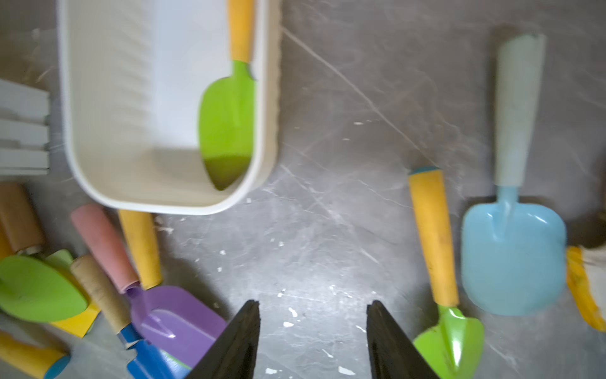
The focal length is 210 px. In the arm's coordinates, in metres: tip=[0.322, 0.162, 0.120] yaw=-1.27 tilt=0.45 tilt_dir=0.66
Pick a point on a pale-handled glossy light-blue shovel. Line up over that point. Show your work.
Pale-handled glossy light-blue shovel: pixel (514, 234)
Where the gripper would land: (329, 241)
Gap right in the image: about 0.150 m
Gap up in the image: about 0.016 m
Image right, in the arm's axes = (cos(yaw), sin(yaw)) = (cos(-1.27), sin(-1.27)) = (0.296, -0.955)
Image up, in the arm's axes = (-sin(yaw), cos(yaw)) = (0.955, 0.296)
Move = gap right * image right + gap up * image up = 0.150 * (0.296, -0.955) + 0.016 * (0.955, 0.296) = (0.060, -0.139) m
Goal = tip + move = (0.322, 0.162) + (0.060, -0.139) = (0.382, 0.023) m
Distance to move = sqrt(0.060^2 + (-0.139)^2) = 0.151 m
Lined up before the move (within 0.02 m)? 0.151 >= 0.02, so no
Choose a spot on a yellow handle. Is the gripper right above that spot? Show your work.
Yellow handle: pixel (428, 192)
Where the gripper would land: (329, 241)
Gap right in the image: about 0.080 m
Gap up in the image: about 0.048 m
Image right, in the arm's axes = (cos(yaw), sin(yaw)) = (cos(-1.27), sin(-1.27)) = (0.296, -0.955)
Image up, in the arm's axes = (-sin(yaw), cos(yaw)) = (0.955, 0.296)
Move = gap right * image right + gap up * image up = 0.080 * (0.296, -0.955) + 0.048 * (0.955, 0.296) = (0.070, -0.062) m
Goal = tip + move = (0.322, 0.162) + (0.070, -0.062) = (0.392, 0.100) m
Distance to move = sqrt(0.070^2 + (-0.062)^2) = 0.094 m
Lined up (within 0.02 m)? 0.094 >= 0.02, so no
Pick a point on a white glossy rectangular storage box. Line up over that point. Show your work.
White glossy rectangular storage box: pixel (144, 51)
Where the gripper would land: (329, 241)
Gap right in the image: about -0.182 m
Gap up in the image: about 0.172 m
Image right, in the arm's axes = (cos(yaw), sin(yaw)) = (cos(-1.27), sin(-1.27)) = (0.296, -0.955)
Image up, in the arm's axes = (-sin(yaw), cos(yaw)) = (0.955, 0.296)
Move = gap right * image right + gap up * image up = -0.182 * (0.296, -0.955) + 0.172 * (0.955, 0.296) = (0.110, 0.225) m
Goal = tip + move = (0.322, 0.162) + (0.110, 0.225) = (0.432, 0.387) m
Distance to move = sqrt(0.110^2 + 0.225^2) = 0.250 m
Lined up before the move (within 0.02 m)? 0.250 >= 0.02, so no
